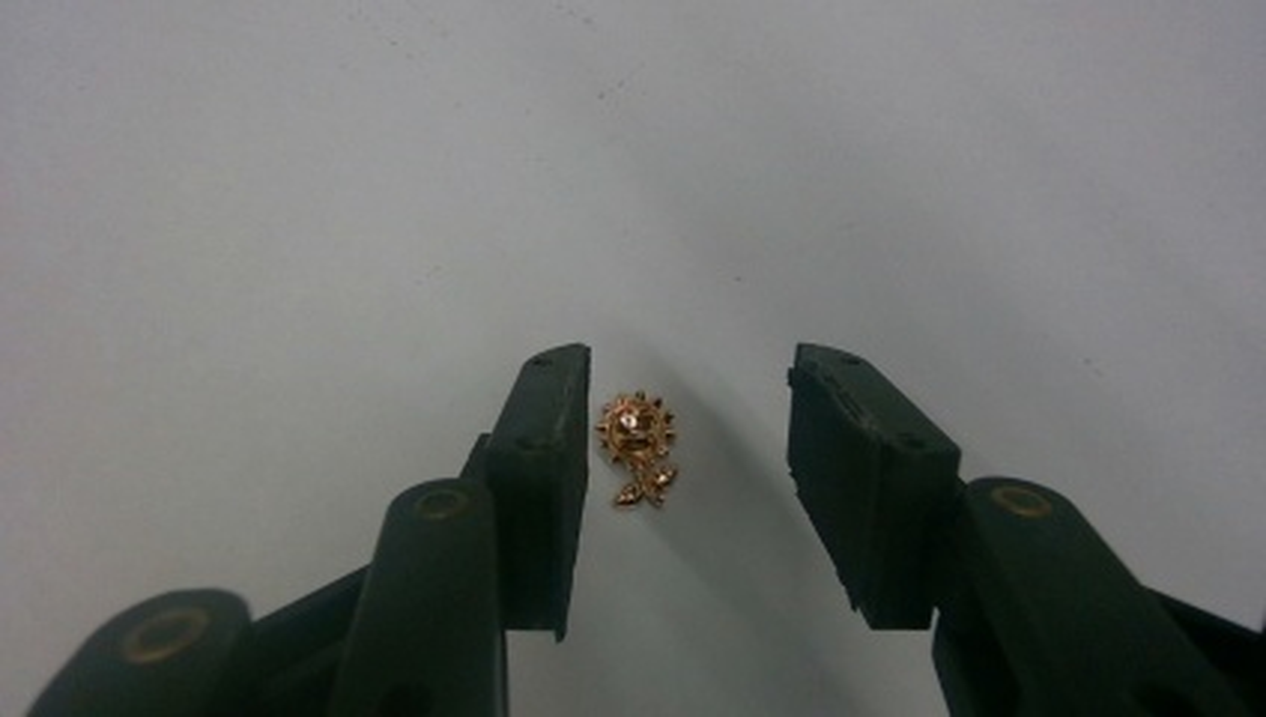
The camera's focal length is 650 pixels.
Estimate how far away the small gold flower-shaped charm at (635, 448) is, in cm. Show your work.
Actual span ≈ 2.0 cm
Endpoints: (632, 395), (639, 500)
Span in pixels = √((639 - 632)² + (500 - 395)²) = 105 px
Depth = focal length × actual span / span in pixels = 650 × 2.0 / 105 = 12.4 cm
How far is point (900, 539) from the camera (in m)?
0.070
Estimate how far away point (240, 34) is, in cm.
14.2
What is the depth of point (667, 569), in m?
0.122
